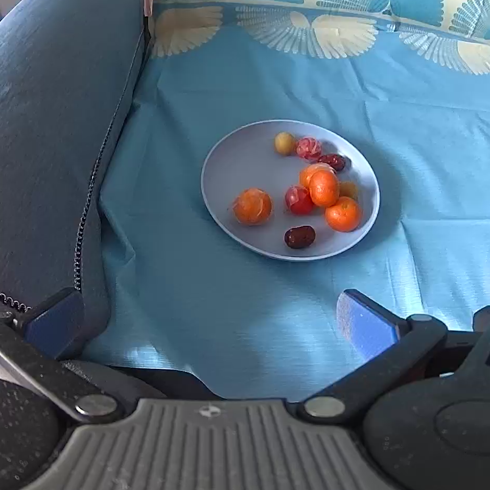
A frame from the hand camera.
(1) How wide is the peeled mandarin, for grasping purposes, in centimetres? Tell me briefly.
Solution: Maybe 4.2 cm.
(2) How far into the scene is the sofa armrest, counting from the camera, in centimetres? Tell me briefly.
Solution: Approximately 32.1 cm.
